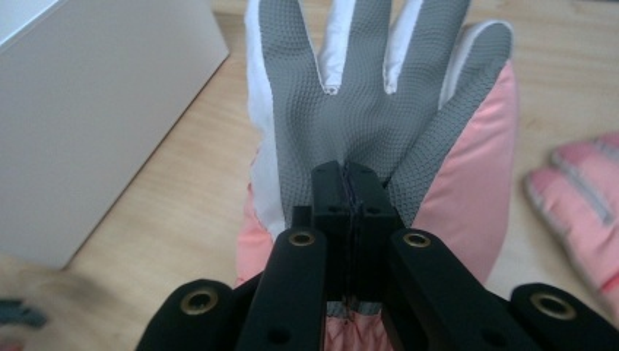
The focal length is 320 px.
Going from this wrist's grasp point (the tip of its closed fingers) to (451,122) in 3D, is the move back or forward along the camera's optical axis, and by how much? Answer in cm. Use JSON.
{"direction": "forward", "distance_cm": 2.1}

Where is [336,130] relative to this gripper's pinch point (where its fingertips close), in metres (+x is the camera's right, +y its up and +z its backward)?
(0.003, 0.025, -0.024)

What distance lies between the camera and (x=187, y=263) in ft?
0.828

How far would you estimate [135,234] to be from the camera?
27.3 centimetres

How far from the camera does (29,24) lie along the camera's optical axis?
0.645 feet

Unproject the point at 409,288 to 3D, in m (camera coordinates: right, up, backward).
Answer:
(0.020, -0.022, -0.062)

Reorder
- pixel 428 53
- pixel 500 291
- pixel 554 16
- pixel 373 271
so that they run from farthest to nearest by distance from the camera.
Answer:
pixel 554 16 > pixel 500 291 > pixel 428 53 > pixel 373 271

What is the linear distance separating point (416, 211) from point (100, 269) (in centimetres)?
26.2

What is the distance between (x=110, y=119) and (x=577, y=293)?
14.35 inches

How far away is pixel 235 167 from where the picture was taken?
0.294 meters

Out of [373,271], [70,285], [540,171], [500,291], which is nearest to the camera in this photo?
[373,271]

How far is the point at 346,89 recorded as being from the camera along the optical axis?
14.3 cm

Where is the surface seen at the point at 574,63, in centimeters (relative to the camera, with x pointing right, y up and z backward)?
(25.3, 10.6, -30.0)

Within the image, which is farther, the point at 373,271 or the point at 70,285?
the point at 70,285

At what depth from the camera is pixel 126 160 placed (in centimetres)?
28.8

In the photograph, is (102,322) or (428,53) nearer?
(428,53)

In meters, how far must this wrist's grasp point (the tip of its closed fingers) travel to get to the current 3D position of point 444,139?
0.055

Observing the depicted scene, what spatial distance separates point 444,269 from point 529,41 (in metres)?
0.364

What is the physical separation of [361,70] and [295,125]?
0.138ft

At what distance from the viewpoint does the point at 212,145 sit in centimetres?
31.2

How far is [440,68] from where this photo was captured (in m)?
0.149

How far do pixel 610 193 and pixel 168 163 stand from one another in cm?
34.5

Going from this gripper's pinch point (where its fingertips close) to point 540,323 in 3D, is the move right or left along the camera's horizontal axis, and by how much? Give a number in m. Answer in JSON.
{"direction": "right", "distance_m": 0.029}

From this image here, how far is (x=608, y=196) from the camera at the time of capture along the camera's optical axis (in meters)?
0.198

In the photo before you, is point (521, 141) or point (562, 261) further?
point (521, 141)

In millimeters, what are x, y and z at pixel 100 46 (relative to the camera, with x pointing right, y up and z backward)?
(-158, 97, -238)

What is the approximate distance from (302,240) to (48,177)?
0.811 feet
